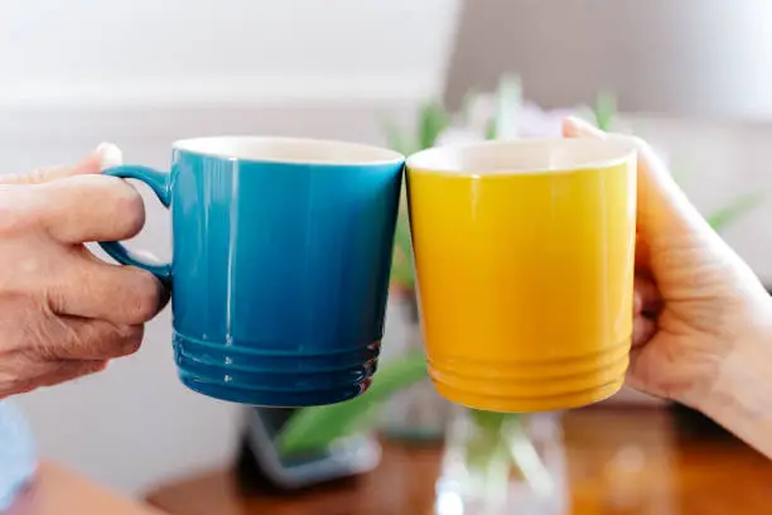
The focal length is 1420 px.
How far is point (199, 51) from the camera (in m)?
1.019
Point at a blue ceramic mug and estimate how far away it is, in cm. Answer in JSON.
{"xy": [275, 265], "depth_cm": 52.0}
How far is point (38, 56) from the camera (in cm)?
91.6
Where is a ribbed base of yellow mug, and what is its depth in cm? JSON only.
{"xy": [531, 379], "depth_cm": 52.7}
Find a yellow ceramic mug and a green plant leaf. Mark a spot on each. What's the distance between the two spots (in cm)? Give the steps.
Yellow ceramic mug: pixel (526, 268), depth ≈ 51.2 cm
Green plant leaf: pixel (350, 410), depth ≈ 77.9 cm
Gap in the image plane ≈ 10.7 cm
Depth gap = 77.9 - 51.2 = 26.7 cm
Straight-line distance = sqrt(gap in the image plane^2 + depth gap^2) = sqrt(10.7^2 + 26.7^2) = 28.8 cm
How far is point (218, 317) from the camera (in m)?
0.534
